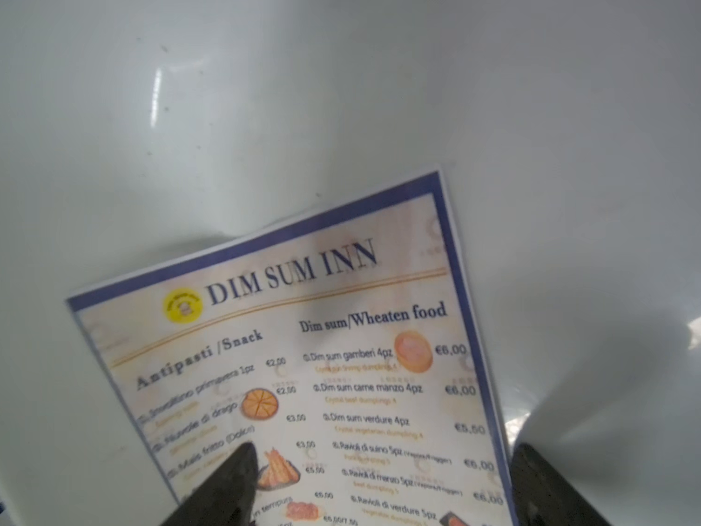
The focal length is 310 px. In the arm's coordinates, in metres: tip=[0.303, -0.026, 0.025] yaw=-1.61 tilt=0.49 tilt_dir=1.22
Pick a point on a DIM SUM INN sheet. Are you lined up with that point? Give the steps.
DIM SUM INN sheet: at (332, 366)
Where the gripper would land: (409, 437)
Offset right in the image ≈ -0.030 m
Offset up in the image ≈ 0.017 m
Image right, in the arm's axes = (cos(yaw), sin(yaw)) = (cos(-1.61), sin(-1.61)) = (-0.039, -0.999)
Image up, in the arm's axes = (-sin(yaw), cos(yaw)) = (0.999, -0.039)
Move = offset right × image right + offset up × image up = -0.030 × (-0.039, -0.999) + 0.017 × (0.999, -0.039) = (0.018, 0.029) m
New position = tip + move = (0.303, -0.026) + (0.018, 0.029) = (0.321, 0.003) m
Length of the move = √(0.018² + 0.029²) = 0.034 m
Lined up (within 0.02 m)? 0.034 ≥ 0.02, so no
